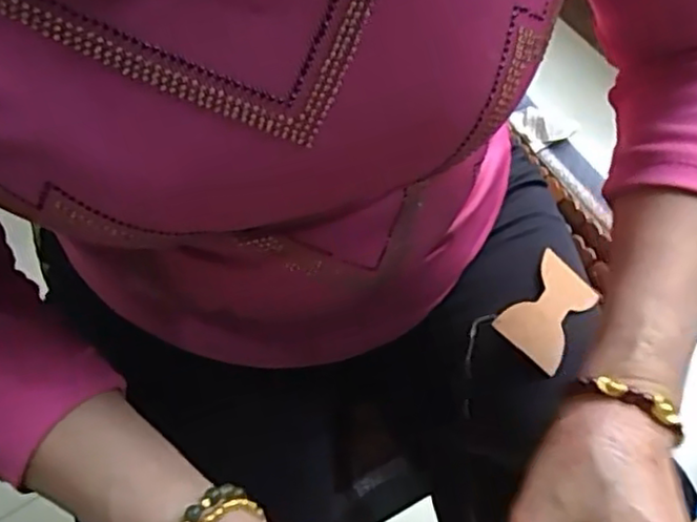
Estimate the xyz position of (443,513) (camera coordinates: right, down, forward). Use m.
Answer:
(0.071, 0.186, 0.523)

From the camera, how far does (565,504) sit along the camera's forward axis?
10.06 inches

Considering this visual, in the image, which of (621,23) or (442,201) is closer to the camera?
(621,23)

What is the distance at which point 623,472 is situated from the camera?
9.97 inches

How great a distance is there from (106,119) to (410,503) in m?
0.388

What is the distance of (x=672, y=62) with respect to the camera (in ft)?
1.015

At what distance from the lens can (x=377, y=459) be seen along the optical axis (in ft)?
1.712

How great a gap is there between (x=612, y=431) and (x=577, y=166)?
385 millimetres

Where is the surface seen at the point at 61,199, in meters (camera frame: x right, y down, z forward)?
(-0.095, -0.021, 0.237)

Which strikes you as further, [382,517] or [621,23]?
[382,517]

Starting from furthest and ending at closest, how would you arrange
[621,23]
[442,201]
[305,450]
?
[305,450], [442,201], [621,23]

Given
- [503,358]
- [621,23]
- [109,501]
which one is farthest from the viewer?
[503,358]

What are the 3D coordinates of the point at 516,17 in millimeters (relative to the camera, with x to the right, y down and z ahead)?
(58, -84, 235)

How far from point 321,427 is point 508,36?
0.350m

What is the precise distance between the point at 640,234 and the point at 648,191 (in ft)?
0.072

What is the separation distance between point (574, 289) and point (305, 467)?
22.5cm

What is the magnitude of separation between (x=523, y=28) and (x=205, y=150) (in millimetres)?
117

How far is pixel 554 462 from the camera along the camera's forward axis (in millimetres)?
265

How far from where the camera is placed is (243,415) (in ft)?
1.639

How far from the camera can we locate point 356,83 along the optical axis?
237 mm

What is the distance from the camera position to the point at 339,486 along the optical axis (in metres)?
0.507

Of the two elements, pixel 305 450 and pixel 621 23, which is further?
pixel 305 450

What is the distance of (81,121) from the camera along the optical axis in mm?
222
